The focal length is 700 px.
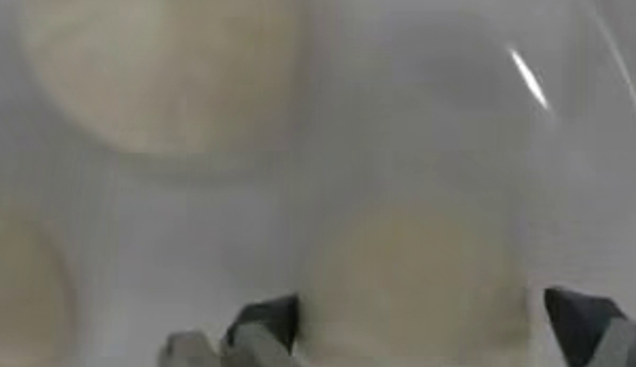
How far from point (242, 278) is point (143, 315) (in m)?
0.033

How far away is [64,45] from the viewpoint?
219 millimetres

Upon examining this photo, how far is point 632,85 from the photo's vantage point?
10.12 inches

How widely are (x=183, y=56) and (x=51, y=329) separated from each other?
91 mm

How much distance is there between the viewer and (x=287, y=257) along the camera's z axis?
9.49 inches

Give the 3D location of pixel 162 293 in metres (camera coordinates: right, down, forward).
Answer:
(-0.049, 0.035, 0.231)

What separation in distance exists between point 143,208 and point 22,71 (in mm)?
55

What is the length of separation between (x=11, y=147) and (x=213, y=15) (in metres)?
0.072

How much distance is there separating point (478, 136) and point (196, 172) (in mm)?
96

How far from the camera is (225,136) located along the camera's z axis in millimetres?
230

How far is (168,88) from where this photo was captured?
224 mm

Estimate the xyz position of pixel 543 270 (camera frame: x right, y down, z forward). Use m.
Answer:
(0.081, 0.031, 0.245)

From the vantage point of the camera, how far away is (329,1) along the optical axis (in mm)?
231

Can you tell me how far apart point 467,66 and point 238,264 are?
10.2 centimetres

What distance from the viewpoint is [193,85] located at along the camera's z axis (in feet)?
0.738

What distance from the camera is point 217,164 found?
0.231 m

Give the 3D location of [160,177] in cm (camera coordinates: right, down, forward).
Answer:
(-4.9, -0.2, 22.9)

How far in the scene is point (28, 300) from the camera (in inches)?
8.53
